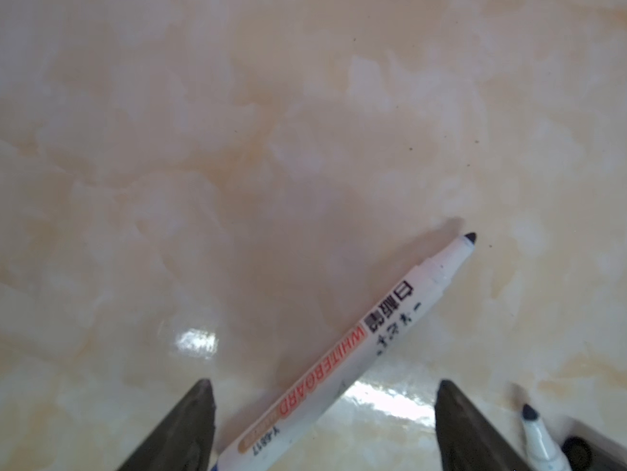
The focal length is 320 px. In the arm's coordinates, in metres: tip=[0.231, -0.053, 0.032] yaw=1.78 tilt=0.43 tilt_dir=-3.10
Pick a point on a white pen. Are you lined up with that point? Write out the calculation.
White pen: pixel (383, 326)
Spot straight below the gripper: (315, 367)
Gap right in the image ~ 0.023 m
Gap up in the image ~ 0.013 m
Image right, in the arm's axes = (cos(yaw), sin(yaw)) = (cos(1.78), sin(1.78)) = (-0.208, 0.978)
Image up, in the arm's axes = (-sin(yaw), cos(yaw)) = (-0.978, -0.208)
Move = gap right * image right + gap up * image up = 0.023 * (-0.208, 0.978) + 0.013 * (-0.978, -0.208) = (-0.017, 0.020) m
Goal = tip + move = (0.231, -0.053) + (-0.017, 0.020) = (0.214, -0.033) m
Distance to move = sqrt((-0.017)**2 + 0.020**2) = 0.026 m
Lined up (within 0.02 m)? 0.026 >= 0.02, so no
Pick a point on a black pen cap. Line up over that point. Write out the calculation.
Black pen cap: pixel (597, 468)
Spot straight below the gripper: (315, 367)
Gap right in the image ~ 0.107 m
Gap up in the image ~ -0.040 m
Image right, in the arm's axes = (cos(yaw), sin(yaw)) = (cos(1.78), sin(1.78)) = (-0.208, 0.978)
Image up, in the arm's axes = (-sin(yaw), cos(yaw)) = (-0.978, -0.208)
Move = gap right * image right + gap up * image up = 0.107 * (-0.208, 0.978) + (-0.040) * (-0.978, -0.208) = (0.017, 0.113) m
Goal = tip + move = (0.231, -0.053) + (0.017, 0.113) = (0.248, 0.060) m
Distance to move = sqrt(0.017**2 + 0.113**2) = 0.114 m
Lined up already (within 0.02 m)? 0.114 >= 0.02, so no
